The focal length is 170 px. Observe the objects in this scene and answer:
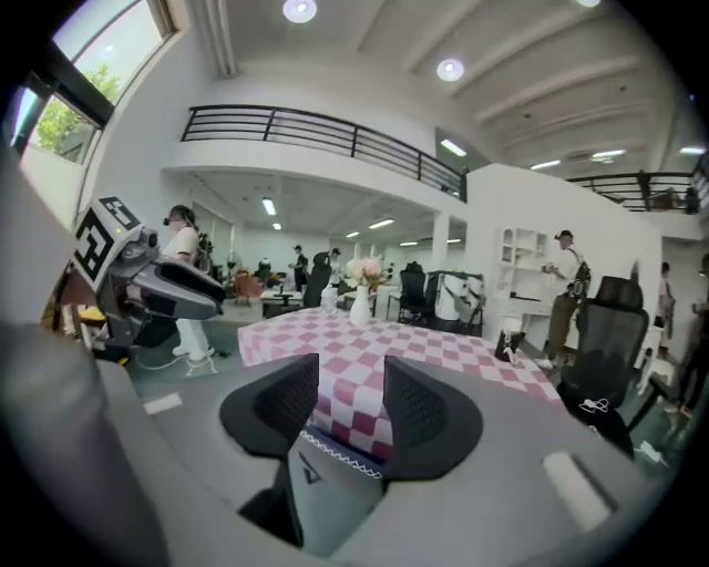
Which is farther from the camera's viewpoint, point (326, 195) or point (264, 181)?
point (326, 195)

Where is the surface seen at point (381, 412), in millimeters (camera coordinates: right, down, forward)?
(70, 332, 337)

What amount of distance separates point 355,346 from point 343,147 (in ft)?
10.378

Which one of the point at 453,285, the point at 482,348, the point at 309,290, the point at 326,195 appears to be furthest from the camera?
the point at 326,195

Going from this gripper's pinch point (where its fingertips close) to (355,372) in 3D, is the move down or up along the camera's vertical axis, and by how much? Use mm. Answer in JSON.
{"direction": "down", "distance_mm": 232}

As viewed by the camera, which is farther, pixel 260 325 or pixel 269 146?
pixel 269 146

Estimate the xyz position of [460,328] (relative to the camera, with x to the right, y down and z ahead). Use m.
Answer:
(1.652, 0.800, 2.248)

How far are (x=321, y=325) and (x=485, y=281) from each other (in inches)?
124.92

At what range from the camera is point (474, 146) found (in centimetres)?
323.7

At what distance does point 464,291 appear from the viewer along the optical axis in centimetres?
262.2

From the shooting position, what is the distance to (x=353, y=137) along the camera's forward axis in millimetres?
2552

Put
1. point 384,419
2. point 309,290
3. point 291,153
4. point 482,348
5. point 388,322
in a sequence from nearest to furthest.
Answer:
point 384,419 < point 482,348 < point 388,322 < point 309,290 < point 291,153

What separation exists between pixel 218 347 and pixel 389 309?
3.072 m

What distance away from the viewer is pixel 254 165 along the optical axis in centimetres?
195.6

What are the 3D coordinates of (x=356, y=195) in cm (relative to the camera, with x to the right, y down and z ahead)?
(7.1, -172.3, 334.1)

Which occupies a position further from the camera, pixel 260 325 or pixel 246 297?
pixel 246 297

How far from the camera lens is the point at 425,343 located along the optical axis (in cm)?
65.7

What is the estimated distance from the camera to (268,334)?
2.034 feet

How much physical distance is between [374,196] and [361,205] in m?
0.609

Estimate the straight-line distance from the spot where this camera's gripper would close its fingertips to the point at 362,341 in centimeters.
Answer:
59.8

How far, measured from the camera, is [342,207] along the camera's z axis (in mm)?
4071

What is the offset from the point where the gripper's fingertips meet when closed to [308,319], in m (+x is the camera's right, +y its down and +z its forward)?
(-0.229, 0.176, 0.749)

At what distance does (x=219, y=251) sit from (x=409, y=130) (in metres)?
6.373

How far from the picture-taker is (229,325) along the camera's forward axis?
7.706 ft

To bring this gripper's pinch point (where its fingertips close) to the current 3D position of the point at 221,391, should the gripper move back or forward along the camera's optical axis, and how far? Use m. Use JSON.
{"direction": "back", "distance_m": 0.056}

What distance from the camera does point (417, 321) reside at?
2786mm

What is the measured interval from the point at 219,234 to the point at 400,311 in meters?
5.783
